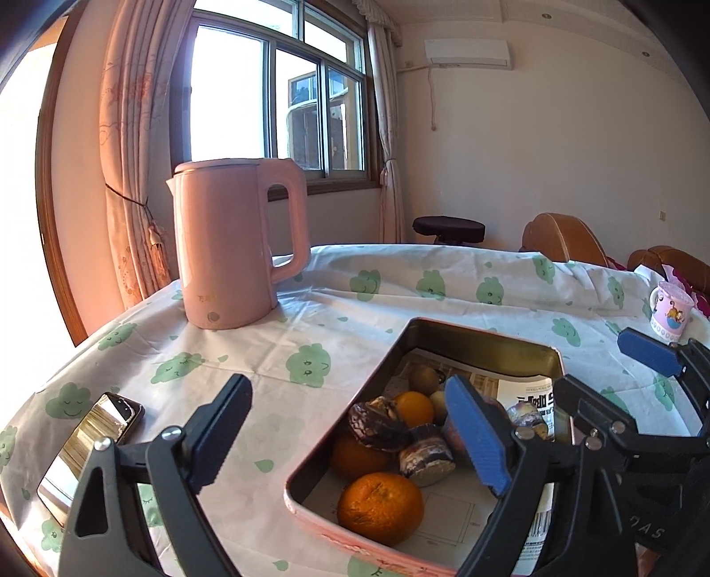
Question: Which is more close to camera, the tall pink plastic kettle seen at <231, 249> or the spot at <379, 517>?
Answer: The spot at <379, 517>, it seems.

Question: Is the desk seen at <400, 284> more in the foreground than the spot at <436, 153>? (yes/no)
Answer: yes

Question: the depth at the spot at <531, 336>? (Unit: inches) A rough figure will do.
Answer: It's roughly 11 inches from the lens.

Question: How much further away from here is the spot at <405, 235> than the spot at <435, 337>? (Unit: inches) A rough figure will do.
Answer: 85 inches, approximately.

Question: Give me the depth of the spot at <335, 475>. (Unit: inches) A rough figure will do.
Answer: I'd say 6 inches.

